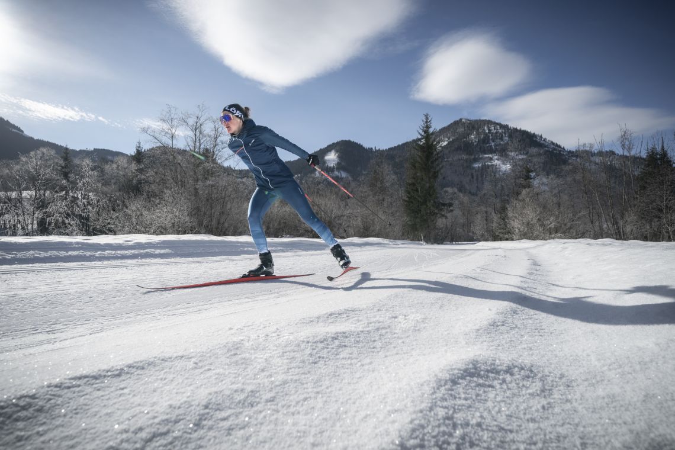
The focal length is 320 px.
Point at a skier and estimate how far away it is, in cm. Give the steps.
Pixel: (271, 183)
Edge pixels: (236, 103), (343, 267)
Size in the image = √((343 - 236)² + (267 - 103)²) = 196 px
Real size ≈ 189.3 cm
Distance = focal length × real size / size in the image = 320 × 189.3 / 196 = 309.1 cm
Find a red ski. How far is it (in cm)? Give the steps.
Pixel: (227, 281)
Edge pixels: (136, 285), (312, 273)
Size in the image = √((312 - 136)² + (285 - 273)²) = 176 px
Real size ≈ 144.9 cm
Distance = focal length × real size / size in the image = 320 × 144.9 / 176 = 263.5 cm
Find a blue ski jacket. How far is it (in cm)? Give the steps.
Pixel: (264, 154)
Edge pixels: (240, 131), (293, 180)
Size in the image = √((293 - 240)² + (180 - 131)²) = 72 px
Real size ≈ 69.9 cm
Distance = focal length × real size / size in the image = 320 × 69.9 / 72 = 310.7 cm
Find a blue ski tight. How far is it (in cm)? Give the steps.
Pixel: (293, 202)
Edge pixels: (248, 207), (330, 230)
Size in the image = √((330 - 248)² + (230 - 207)²) = 85 px
Real size ≈ 82.7 cm
Distance = focal length × real size / size in the image = 320 × 82.7 / 85 = 311.3 cm
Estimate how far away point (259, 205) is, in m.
3.195
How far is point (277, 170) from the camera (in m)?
3.089
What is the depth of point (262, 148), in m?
3.086
